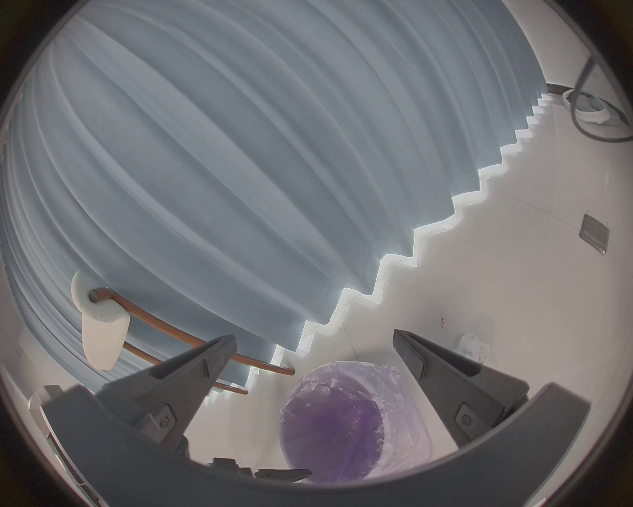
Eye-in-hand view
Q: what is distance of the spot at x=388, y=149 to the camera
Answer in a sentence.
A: The spot at x=388, y=149 appears at a camera distance of 16 inches.
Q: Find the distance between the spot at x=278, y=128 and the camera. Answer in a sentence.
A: Seen from the camera, the spot at x=278, y=128 lies at a depth of 13 inches.
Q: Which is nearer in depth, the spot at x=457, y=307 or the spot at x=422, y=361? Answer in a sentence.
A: Weighing the spot at x=457, y=307 against the spot at x=422, y=361 for camera distance, the nearer is the spot at x=422, y=361.
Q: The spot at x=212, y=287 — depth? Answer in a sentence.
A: The photo places the spot at x=212, y=287 at a depth of 19 inches.
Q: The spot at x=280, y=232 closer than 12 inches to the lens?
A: no
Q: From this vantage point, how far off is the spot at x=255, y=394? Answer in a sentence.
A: As far as I can tell, the spot at x=255, y=394 is 23 inches from the camera.
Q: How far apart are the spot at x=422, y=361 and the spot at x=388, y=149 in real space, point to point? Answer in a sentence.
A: The vector from the spot at x=422, y=361 to the spot at x=388, y=149 has a length of 20 inches.
